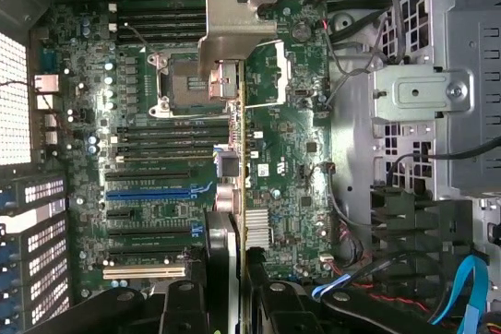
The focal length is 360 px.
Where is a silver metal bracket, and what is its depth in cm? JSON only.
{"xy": [410, 92], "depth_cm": 31.2}
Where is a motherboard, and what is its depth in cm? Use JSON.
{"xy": [141, 136], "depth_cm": 38.6}
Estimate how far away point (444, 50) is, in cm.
31.6
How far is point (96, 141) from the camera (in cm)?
38.5
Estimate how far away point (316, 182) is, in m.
0.392
